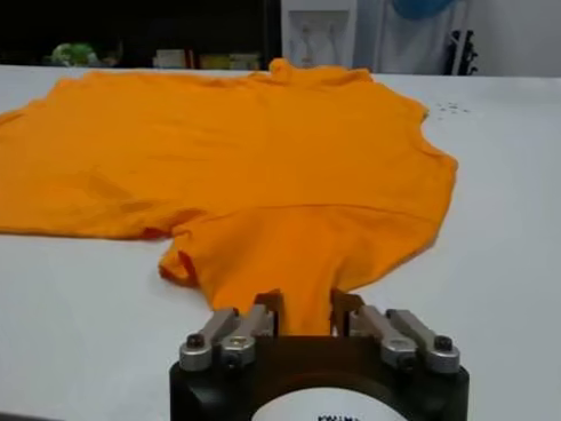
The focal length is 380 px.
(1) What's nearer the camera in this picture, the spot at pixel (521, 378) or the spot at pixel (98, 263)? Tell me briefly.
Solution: Pretty sure it's the spot at pixel (521, 378).
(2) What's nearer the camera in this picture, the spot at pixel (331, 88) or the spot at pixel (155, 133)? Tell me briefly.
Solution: Pretty sure it's the spot at pixel (155, 133).
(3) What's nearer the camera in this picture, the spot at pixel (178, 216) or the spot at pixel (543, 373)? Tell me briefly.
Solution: Pretty sure it's the spot at pixel (543, 373).
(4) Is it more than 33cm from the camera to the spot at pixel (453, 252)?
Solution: No.
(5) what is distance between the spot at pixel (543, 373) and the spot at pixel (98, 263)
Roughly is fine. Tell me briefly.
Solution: It's about 27cm.
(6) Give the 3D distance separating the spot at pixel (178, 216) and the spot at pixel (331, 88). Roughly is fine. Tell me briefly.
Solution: It comes to 37cm.
